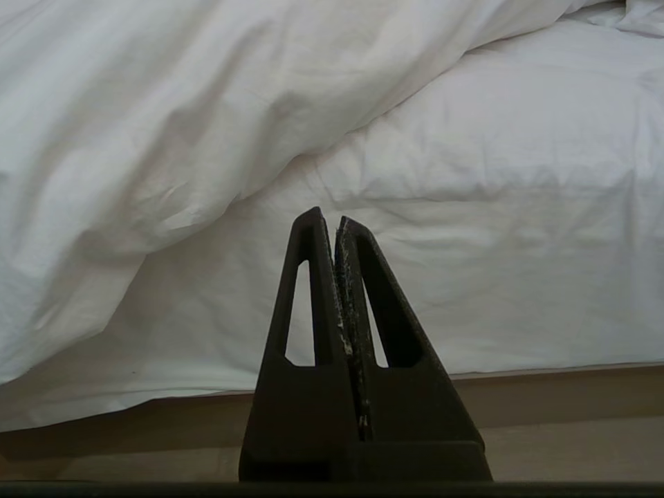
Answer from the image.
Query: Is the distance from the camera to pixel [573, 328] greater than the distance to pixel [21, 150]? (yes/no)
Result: Yes.
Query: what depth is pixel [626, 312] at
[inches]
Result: Approx. 18.0 inches.
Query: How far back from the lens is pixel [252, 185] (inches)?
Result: Approx. 12.2 inches.
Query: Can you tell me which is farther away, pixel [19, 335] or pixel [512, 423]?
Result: Pixel [512, 423].
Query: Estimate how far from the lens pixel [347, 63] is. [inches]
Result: Approx. 11.8 inches.
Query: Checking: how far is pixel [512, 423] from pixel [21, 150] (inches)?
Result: Approx. 30.1 inches.
